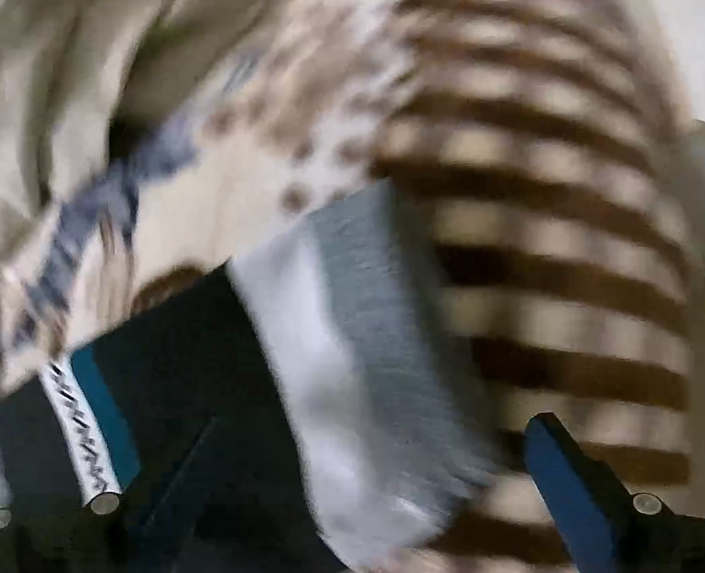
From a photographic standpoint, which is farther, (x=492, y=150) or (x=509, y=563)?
(x=492, y=150)

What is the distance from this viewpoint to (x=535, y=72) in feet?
0.533

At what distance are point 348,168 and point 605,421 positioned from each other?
0.141m

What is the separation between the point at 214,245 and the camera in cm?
18.3

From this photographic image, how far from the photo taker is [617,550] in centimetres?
5.6

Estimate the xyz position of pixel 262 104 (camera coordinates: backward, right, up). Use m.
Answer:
(-0.194, -0.046, 0.091)

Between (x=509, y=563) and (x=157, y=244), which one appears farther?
(x=157, y=244)

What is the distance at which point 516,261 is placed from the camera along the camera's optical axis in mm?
142

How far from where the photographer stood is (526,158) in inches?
5.91

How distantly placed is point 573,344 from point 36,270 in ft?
1.018

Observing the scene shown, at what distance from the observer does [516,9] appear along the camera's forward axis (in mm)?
179

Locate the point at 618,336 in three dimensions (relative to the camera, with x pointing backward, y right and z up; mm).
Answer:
(-133, 99, -18)

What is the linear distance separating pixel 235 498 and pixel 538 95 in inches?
8.12

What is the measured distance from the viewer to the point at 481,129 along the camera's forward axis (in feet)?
0.515

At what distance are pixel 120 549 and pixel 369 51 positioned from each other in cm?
21.6

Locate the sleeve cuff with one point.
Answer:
[370, 344]

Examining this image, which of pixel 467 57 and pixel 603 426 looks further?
pixel 467 57

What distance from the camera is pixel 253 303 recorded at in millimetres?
155
